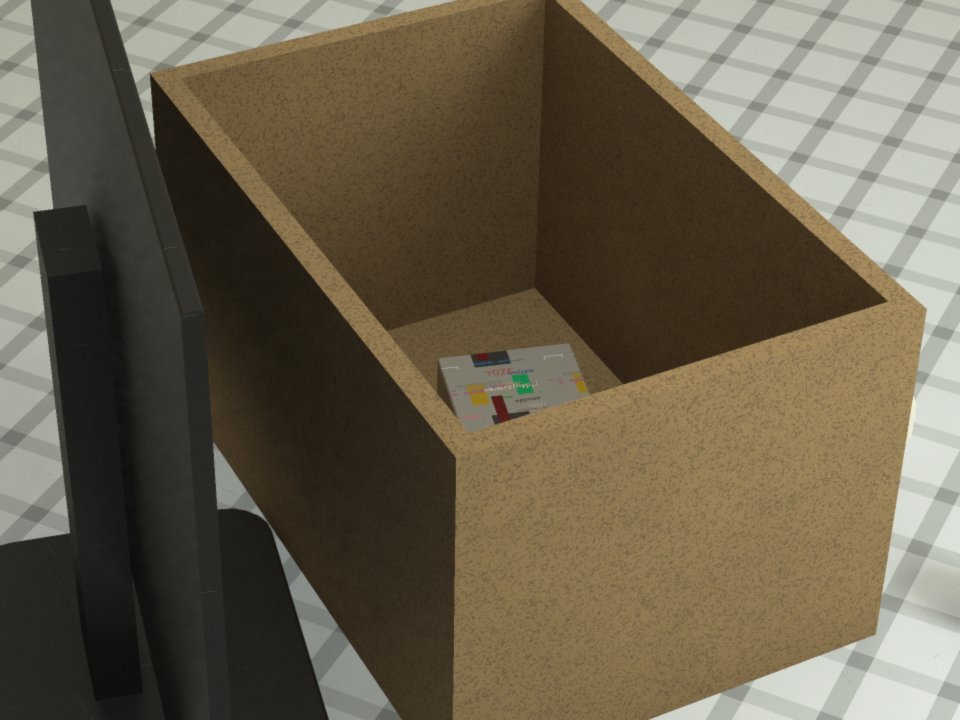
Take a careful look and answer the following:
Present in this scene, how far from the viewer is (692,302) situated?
4.521 ft

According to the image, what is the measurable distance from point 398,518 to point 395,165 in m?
0.339

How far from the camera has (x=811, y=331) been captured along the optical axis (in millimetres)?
1170

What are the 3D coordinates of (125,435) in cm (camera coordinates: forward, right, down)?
(113.1, -16.6, 3.5)

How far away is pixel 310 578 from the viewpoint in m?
1.341

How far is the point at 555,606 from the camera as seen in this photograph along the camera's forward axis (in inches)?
46.41

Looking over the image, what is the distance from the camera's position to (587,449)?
3.698 ft

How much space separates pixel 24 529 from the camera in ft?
4.520

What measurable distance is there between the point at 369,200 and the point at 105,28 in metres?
0.524

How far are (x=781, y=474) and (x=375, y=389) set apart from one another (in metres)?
0.210

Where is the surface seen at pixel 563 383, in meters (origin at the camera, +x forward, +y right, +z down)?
(1.444, 0.050, 0.014)

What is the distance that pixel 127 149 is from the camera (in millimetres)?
899

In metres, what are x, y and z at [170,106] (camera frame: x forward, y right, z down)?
(1.338, -0.172, -0.141)

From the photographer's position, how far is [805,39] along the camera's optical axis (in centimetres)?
184.2

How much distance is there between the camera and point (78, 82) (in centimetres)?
109.4

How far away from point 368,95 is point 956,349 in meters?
0.412

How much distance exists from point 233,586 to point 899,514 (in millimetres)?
388

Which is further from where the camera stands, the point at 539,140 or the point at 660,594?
the point at 539,140

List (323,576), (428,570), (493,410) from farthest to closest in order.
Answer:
(493,410) > (323,576) > (428,570)

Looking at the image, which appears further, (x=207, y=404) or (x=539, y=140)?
(x=539, y=140)

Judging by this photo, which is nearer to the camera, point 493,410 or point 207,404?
point 207,404

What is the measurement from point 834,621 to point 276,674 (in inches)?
11.80

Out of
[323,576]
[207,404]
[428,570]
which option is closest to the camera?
[207,404]
